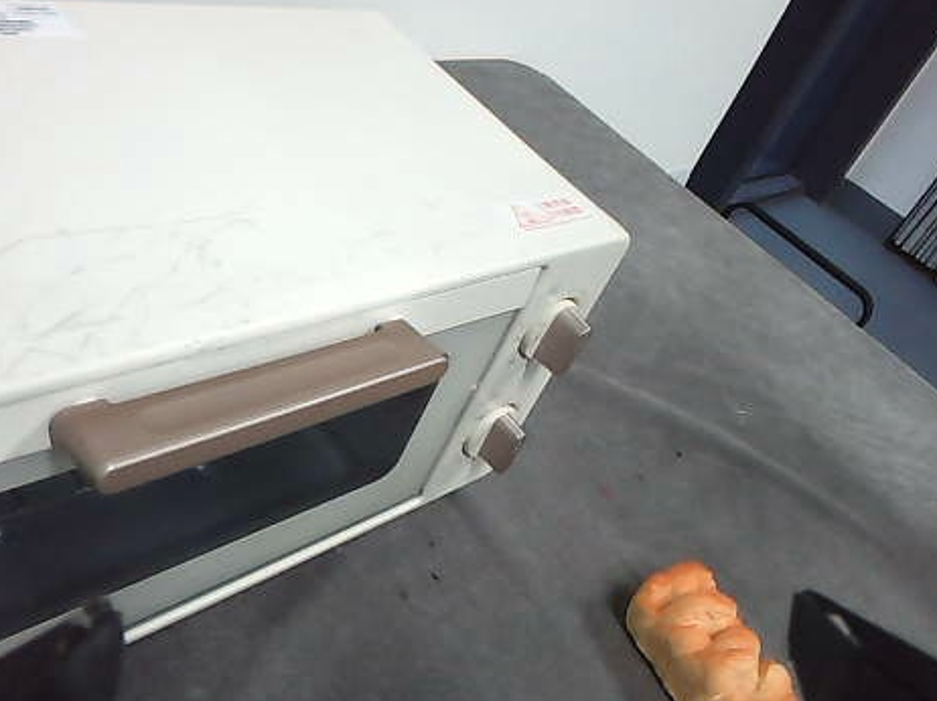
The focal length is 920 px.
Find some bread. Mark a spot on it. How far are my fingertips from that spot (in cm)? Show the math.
Where the fingertips would meet: pixel (466, 623), depth ≈ 12.3 cm
Bread: pixel (712, 655), depth ≈ 48.8 cm
Forward = object depth - fingertip depth = 48.8 - 12.3 = 36.5 cm
Right of the fingertips ≈ 13.3 cm
Down from the fingertips ≈ 10.4 cm
Straight-line distance = √(forward² + right² + down²) = √(36.5² + 13.3² + 10.4²) = 40.2 cm
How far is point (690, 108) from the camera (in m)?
1.542
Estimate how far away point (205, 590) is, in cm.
41.5
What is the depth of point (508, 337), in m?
0.429
